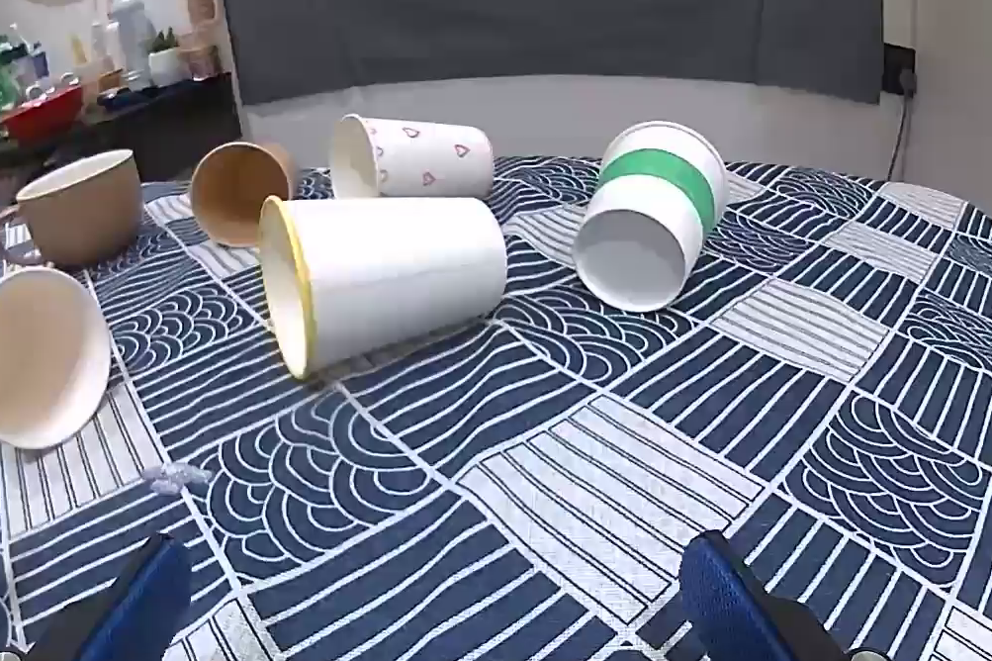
[request] Set the gripper width for the yellow-rimmed white cup seen at (355, 274): how wide is it? Round it.
[reply] The true width of the yellow-rimmed white cup seen at (355, 274) is 6 cm.
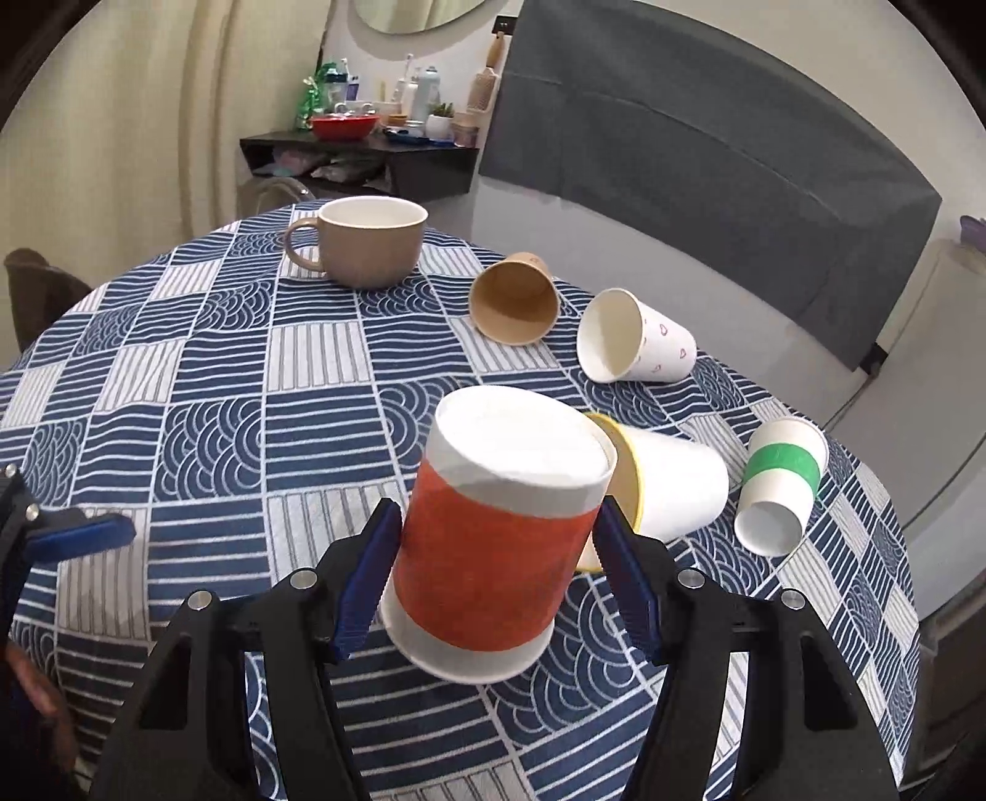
[request] Set the gripper width for the brown cup seen at (515, 307): how wide is it? Round it.
[reply] The true width of the brown cup seen at (515, 307) is 7 cm.
